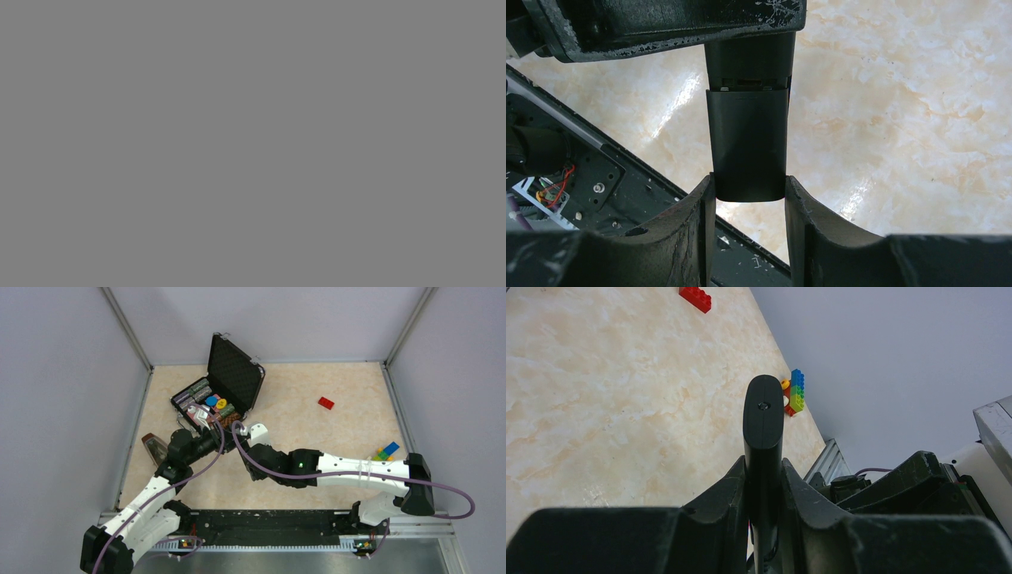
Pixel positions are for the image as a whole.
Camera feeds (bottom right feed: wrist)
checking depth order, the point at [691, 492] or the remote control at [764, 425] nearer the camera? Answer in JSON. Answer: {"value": "remote control at [764, 425]"}
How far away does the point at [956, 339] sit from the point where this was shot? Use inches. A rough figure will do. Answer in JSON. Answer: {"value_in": 24}
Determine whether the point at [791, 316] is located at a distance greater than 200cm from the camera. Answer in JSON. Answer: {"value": false}
